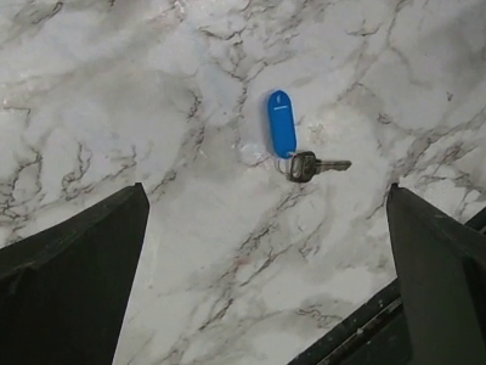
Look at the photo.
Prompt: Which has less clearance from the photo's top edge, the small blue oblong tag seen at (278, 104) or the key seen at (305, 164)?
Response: the small blue oblong tag

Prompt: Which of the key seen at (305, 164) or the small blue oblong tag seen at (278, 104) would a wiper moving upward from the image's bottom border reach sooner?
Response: the key

